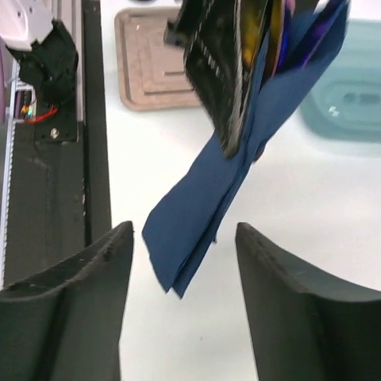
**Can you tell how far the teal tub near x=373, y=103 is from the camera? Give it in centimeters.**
about 62.5 cm

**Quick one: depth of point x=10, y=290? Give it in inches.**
about 2.8 in

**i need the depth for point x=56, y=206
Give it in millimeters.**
about 495 mm

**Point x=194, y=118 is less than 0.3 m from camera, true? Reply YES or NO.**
NO

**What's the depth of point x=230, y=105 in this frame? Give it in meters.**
about 0.180 m

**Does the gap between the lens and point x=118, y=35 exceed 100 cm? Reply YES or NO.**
NO

